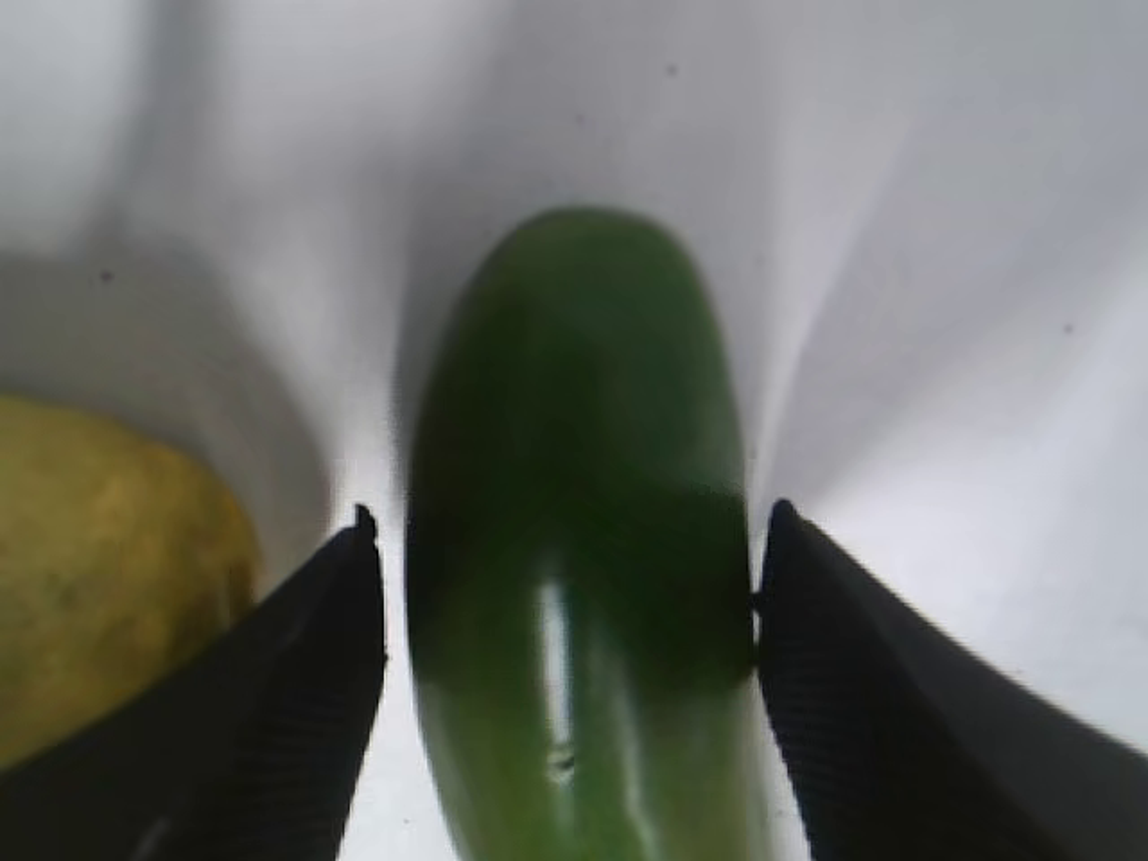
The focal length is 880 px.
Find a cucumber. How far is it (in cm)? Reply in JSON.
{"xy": [576, 447], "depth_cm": 10.8}
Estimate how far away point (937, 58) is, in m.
0.109
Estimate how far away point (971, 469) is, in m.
0.132
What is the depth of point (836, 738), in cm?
9.3
